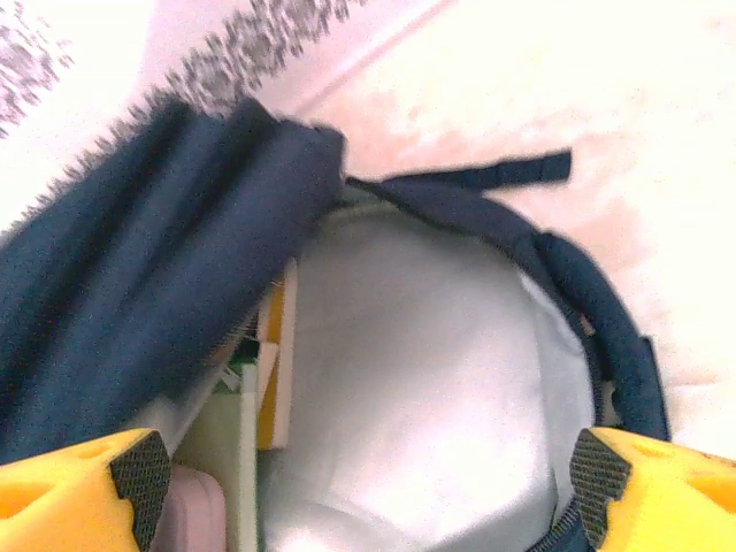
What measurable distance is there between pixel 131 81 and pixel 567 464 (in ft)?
1.681

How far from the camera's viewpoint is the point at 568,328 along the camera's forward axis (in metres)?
0.251

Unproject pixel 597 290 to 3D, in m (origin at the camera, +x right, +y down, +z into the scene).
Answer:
(0.119, 0.005, 0.233)

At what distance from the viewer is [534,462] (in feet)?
0.814

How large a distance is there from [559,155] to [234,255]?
247 mm

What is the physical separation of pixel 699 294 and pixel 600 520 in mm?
205

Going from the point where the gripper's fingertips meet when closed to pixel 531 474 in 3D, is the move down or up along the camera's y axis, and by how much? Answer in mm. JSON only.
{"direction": "down", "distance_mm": 71}

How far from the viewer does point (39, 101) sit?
0.457 m

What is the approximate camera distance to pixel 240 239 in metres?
0.157

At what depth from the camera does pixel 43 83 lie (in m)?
0.444

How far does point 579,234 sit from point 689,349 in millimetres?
90

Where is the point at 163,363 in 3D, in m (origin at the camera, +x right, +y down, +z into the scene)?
(-0.068, 0.028, 0.150)

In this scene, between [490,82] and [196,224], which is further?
[490,82]

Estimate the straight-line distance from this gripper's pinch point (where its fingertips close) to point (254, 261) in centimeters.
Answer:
8.7

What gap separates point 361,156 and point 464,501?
29.5cm

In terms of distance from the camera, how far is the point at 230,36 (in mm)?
448

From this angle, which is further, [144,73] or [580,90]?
[144,73]

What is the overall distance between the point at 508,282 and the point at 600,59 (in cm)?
17.9

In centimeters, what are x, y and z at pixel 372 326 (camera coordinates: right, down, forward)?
(0.3, 3.4, 34.1)

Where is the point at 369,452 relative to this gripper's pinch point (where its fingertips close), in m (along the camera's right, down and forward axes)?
(0.000, 0.080, 0.209)

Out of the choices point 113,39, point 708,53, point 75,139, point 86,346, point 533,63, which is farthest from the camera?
point 75,139

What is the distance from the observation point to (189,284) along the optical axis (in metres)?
0.151

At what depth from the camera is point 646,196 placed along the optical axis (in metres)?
0.270

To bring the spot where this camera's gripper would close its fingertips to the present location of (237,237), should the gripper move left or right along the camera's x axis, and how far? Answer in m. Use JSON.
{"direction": "left", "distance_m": 0.046}

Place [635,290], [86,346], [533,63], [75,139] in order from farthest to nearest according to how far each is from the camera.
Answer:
[75,139]
[533,63]
[635,290]
[86,346]

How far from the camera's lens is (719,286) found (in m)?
0.233

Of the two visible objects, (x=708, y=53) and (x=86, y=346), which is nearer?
(x=86, y=346)
